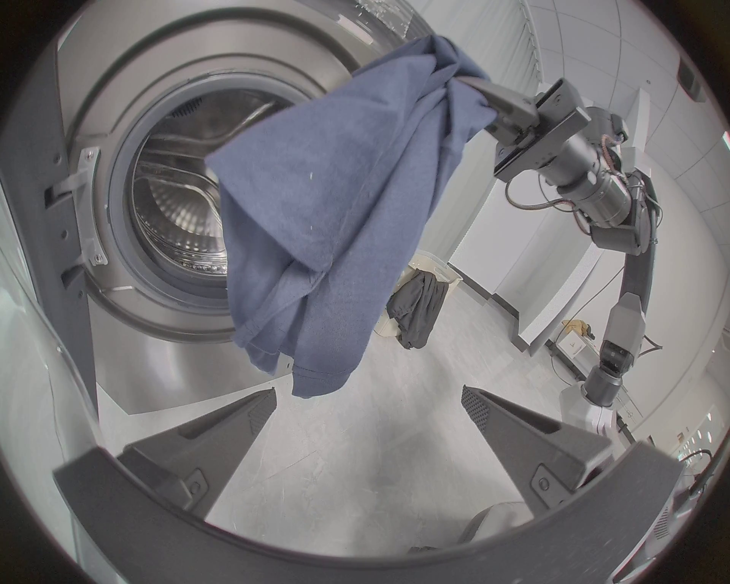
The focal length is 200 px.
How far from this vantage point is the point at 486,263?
2105 mm

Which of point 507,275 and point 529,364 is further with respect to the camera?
point 507,275

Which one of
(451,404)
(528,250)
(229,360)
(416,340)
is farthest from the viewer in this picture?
(528,250)

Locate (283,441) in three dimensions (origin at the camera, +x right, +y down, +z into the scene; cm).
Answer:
(-19.5, 36.1, 38.3)

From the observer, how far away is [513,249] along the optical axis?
1.88 metres

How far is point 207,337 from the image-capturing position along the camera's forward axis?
0.27 m

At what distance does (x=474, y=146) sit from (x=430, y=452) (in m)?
1.91

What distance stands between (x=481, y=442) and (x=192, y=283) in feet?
3.22

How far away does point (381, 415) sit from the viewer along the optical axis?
54.8cm

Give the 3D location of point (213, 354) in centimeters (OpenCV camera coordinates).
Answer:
(-27.8, 11.5, 30.0)

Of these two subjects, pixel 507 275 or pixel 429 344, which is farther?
pixel 507 275

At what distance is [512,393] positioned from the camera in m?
0.89

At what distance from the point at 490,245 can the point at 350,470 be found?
244.7 centimetres

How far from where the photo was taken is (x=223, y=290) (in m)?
0.29

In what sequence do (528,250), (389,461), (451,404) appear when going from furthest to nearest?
(528,250), (451,404), (389,461)

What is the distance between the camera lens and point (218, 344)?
29.6 centimetres

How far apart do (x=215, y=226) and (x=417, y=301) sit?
65.0 centimetres

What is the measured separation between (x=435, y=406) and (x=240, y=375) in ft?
2.15

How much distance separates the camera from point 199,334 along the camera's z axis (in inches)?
10.25

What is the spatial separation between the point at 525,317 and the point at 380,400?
1.88 meters

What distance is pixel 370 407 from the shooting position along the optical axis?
22.08 inches

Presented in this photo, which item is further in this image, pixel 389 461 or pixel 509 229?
pixel 509 229

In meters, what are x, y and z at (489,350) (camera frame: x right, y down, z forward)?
(0.840, 0.395, 1.169)
